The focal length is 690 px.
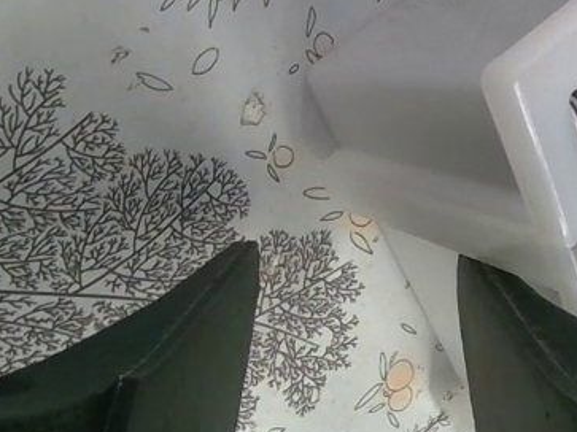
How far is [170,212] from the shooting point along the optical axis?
0.153 m

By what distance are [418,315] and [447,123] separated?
92 mm

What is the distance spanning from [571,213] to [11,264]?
0.105 m

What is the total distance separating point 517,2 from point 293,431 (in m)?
0.121

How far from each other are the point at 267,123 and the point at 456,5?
5.1 cm

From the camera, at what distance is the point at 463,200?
11.9cm

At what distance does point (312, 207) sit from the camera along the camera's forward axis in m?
0.171

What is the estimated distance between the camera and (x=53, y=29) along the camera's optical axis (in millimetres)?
134

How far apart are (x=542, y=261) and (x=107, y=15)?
9.5cm

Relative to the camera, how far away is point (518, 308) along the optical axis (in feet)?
0.328

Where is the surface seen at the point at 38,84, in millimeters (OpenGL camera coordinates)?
(-47, 25, -135)

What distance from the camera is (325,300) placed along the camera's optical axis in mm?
179

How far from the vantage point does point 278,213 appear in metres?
0.167

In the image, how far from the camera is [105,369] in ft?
0.274

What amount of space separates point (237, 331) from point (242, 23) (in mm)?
68

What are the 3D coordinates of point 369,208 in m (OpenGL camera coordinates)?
(0.020, 0.002, -0.162)

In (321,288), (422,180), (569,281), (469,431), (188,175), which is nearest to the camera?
(569,281)

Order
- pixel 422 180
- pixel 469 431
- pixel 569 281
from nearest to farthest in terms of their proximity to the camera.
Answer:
pixel 569 281 < pixel 422 180 < pixel 469 431

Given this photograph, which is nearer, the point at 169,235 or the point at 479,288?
the point at 479,288

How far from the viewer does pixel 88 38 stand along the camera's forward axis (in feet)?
0.450

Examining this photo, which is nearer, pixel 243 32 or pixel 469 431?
pixel 243 32

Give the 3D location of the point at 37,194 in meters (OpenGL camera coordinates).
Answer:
(-0.048, 0.004, -0.140)

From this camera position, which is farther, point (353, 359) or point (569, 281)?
point (353, 359)
